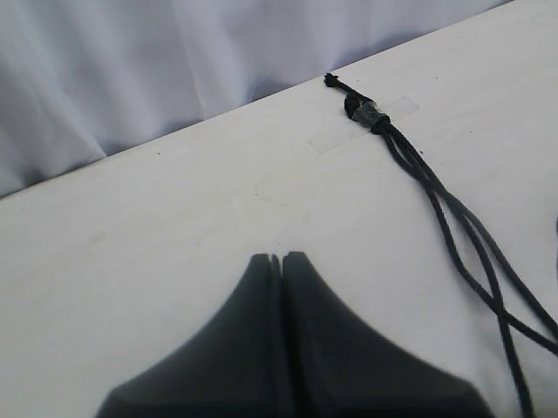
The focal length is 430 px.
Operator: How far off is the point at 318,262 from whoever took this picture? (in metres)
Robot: 0.410 m
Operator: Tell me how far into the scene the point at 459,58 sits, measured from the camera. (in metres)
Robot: 0.595 m
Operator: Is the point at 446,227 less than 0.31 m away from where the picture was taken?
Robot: nope
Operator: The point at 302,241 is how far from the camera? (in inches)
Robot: 16.8 in
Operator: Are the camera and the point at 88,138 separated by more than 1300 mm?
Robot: nope
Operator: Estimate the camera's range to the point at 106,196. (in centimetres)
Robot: 50.4 cm
